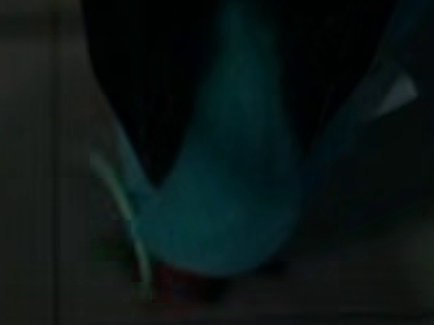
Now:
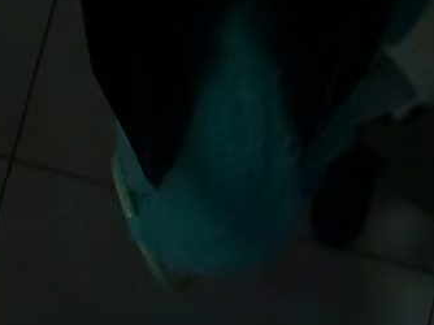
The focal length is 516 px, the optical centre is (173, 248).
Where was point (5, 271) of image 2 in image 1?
out of view
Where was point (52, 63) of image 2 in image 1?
[74, 229]
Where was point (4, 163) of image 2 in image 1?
out of view
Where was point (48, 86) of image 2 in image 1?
[76, 252]
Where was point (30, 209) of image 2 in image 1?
out of view
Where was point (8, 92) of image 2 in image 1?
[40, 269]
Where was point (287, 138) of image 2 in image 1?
on the gripper
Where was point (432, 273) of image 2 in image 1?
out of view
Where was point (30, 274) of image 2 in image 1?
out of view
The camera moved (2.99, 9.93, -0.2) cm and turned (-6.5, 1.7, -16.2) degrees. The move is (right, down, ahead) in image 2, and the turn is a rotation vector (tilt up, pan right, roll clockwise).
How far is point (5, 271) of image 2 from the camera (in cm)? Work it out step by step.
In image 1: out of view, so can't triangulate
Estimated depth ≈ 66.0 cm
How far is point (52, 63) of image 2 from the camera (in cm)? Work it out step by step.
In image 1: (74, 229)
Lens distortion: small
With the camera's turn undone = (74, 229) rotated by (6.5, -1.7, 16.2) degrees = (75, 141)
Parallax in y = 141 - 63 = 78 px
Pixels from centre = 141 - 248 = -107 px
Depth = (focal length · move down - pixels from centre · move ahead) / parallax = (516 · 9.93 - (-107) · (-0.2)) / 78 = (5123.88 - 21.4) / 78 = 5102.48 / 78 = 65.4 cm
